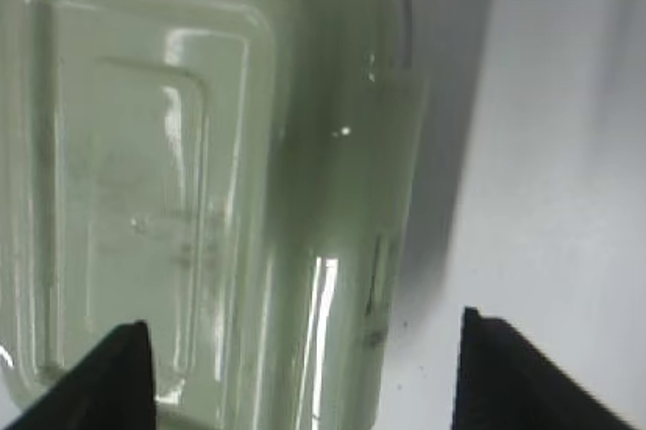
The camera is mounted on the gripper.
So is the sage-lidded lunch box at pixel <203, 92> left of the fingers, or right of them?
left
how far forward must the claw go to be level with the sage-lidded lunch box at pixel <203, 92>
0.053 meters
